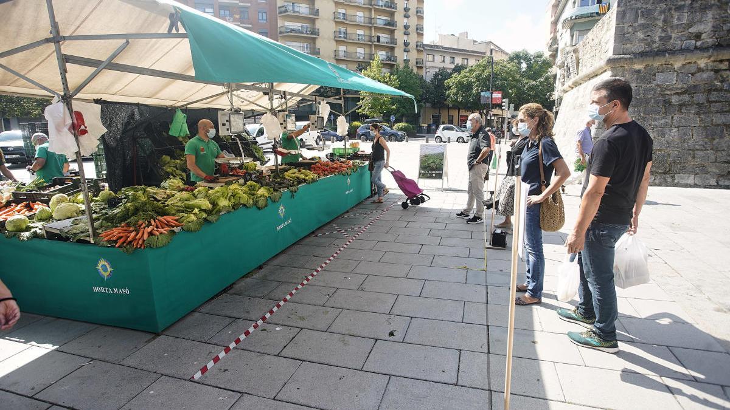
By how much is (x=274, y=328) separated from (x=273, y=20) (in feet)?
179

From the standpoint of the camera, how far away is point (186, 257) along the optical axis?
3.91 meters

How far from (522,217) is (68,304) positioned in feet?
14.4

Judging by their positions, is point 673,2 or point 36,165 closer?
point 36,165

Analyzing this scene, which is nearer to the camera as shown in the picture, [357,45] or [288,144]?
[288,144]

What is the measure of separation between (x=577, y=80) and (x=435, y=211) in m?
9.90

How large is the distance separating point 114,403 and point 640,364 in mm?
4036

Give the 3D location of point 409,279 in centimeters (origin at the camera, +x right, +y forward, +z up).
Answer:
(57, 495, -96)

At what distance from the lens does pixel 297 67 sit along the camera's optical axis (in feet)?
18.1

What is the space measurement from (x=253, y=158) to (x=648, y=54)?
1144 cm

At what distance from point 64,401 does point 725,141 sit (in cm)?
1444

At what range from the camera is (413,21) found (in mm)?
57969

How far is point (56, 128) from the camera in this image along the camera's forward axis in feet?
11.6

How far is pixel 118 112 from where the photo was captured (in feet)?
27.2

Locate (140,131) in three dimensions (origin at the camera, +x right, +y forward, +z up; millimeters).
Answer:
(-5189, 8867, 1699)

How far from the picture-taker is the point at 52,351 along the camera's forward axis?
3.43m

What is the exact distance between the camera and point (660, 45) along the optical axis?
10.4 m

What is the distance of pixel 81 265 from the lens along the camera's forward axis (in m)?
3.70

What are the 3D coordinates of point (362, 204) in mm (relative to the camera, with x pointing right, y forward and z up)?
(-69, 9680, 15)

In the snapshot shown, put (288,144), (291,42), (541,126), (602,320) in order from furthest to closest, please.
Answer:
1. (291,42)
2. (288,144)
3. (541,126)
4. (602,320)

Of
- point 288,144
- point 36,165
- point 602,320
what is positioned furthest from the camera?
point 288,144

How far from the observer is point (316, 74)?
5.97m
